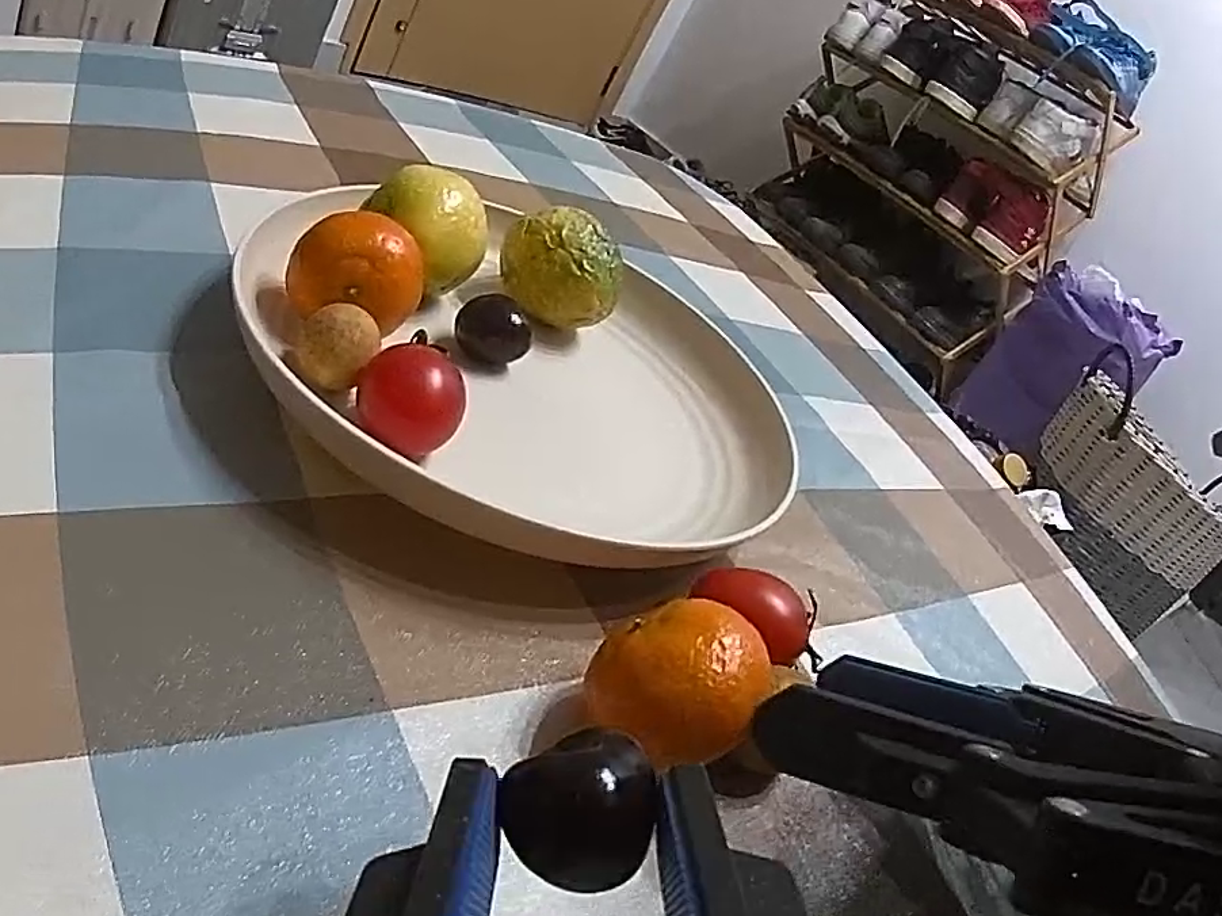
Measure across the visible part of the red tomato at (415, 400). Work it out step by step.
Actual size ~ 3.0 cm
Edges: (369, 363), (454, 432)
Size in pixels = sqrt((454 - 369)**2 + (432 - 363)**2) = 109 px
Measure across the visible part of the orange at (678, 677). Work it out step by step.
Actual size ~ 3.5 cm
Edges: (611, 633), (749, 723)
Size in pixels = sqrt((749 - 611)**2 + (723 - 633)**2) = 165 px
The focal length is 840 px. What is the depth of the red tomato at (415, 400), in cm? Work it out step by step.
Distance = focal length * actual size / size in pixels = 840 * 3.0 / 109 = 23.1 cm
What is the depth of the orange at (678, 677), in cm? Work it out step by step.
Distance = focal length * actual size / size in pixels = 840 * 3.5 / 165 = 17.8 cm
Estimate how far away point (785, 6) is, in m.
2.063
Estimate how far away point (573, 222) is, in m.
0.295
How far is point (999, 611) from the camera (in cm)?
34.0
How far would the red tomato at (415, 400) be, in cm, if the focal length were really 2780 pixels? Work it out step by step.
Distance = focal length * actual size / size in pixels = 2780 * 3.0 / 109 = 76.5 cm
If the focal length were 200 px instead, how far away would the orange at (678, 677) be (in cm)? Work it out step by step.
Distance = focal length * actual size / size in pixels = 200 * 3.5 / 165 = 4.2 cm
